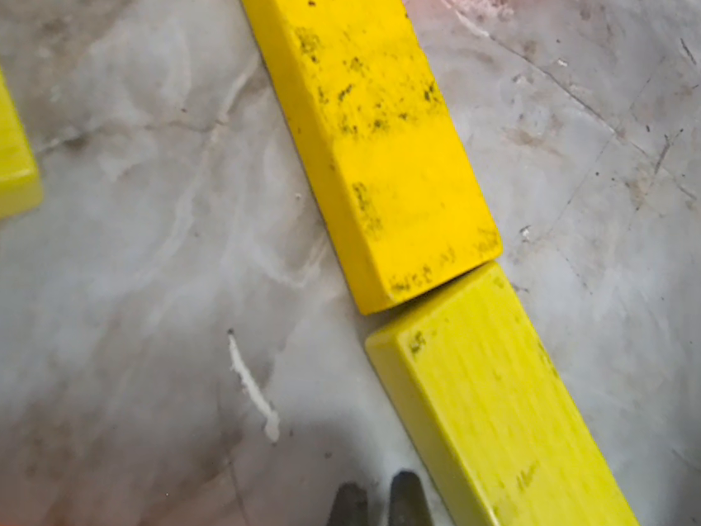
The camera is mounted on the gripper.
is the camera less than 68 millimetres away from the point at (321, 4)
Yes or no? no
How far does the point at (105, 63) sit from the point at (367, 464)? A rough figure will do. Say it as you would aloud. eighty-three millimetres
How much distance separates the camera from the point at (105, 63)? A rough figure will do. Say it as you would aloud. ninety-nine millimetres
Could you estimate how far the point at (407, 348) is from the camera? A rough figure will do. Say it as you would aloud. ninety-nine millimetres
Estimate depth: the point at (30, 301). A rough figure will do. Say it as you would aloud. eighty-nine millimetres
At what distance from the camera does the point at (240, 514) appear? A rough figure will do. Say it as you would aloud. ninety-six millimetres
the point at (185, 331) further than 50 millimetres from cam
Yes or no? yes
I'd like the distance from the camera to the point at (367, 464). A rough figure will do. Say it as you would aloud. one hundred seven millimetres
